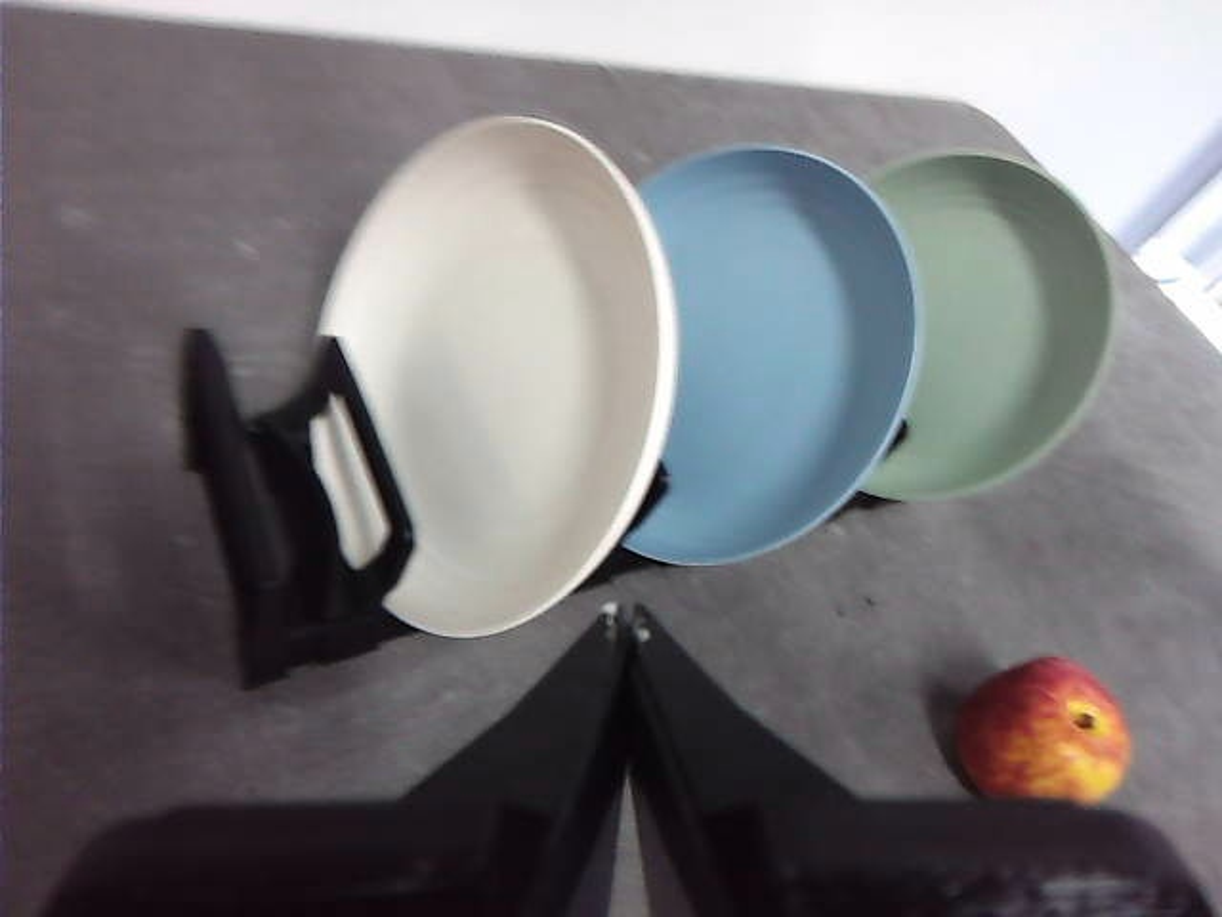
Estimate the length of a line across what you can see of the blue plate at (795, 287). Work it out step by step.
Actual size ≈ 18.6 cm
Opposite edges: (766, 551), (785, 149)
Size in the image = √((785 - 766)² + (551 - 149)²) = 402 px
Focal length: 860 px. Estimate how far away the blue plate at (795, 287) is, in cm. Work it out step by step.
Depth = focal length · actual size / size in the image = 860 · 18.6 / 402 = 39.8 cm
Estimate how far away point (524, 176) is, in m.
0.346
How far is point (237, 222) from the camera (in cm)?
49.1
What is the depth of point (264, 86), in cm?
57.2
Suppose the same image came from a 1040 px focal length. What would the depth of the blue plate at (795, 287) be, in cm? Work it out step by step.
Depth = focal length · actual size / size in the image = 1040 · 18.6 / 402 = 48.1 cm
